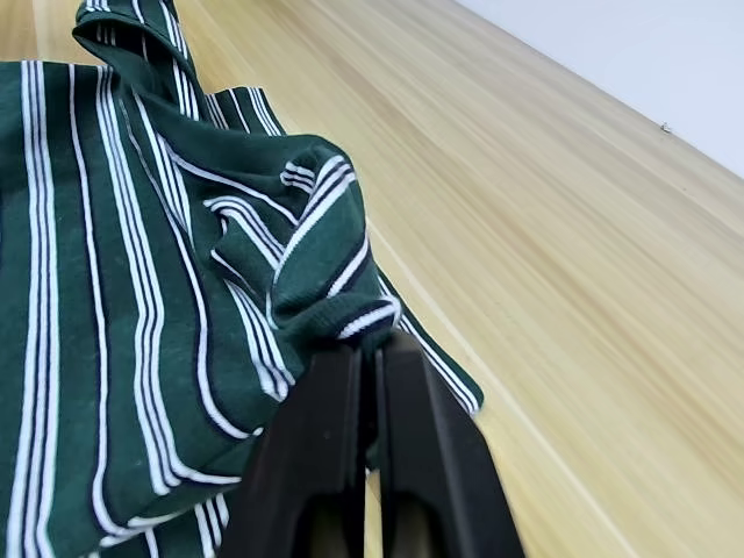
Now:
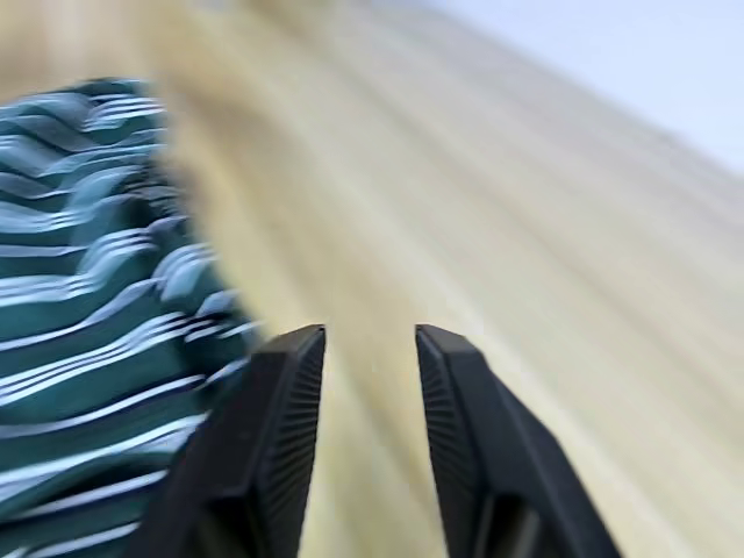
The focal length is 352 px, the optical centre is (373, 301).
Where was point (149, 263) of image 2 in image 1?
moved
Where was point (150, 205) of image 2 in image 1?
moved
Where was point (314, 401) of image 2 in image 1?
on the gripper
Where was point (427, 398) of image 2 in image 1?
on the gripper
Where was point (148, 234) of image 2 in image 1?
moved
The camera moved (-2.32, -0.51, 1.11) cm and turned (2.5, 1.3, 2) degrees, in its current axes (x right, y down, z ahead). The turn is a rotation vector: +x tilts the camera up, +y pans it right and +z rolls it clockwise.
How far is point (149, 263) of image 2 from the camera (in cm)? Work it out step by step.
Match in image 1: it moved, so can't triangulate
Depth by eye: about 17.5 cm
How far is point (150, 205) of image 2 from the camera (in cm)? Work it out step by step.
Match in image 1: it moved, so can't triangulate
Depth by eye: about 19.9 cm
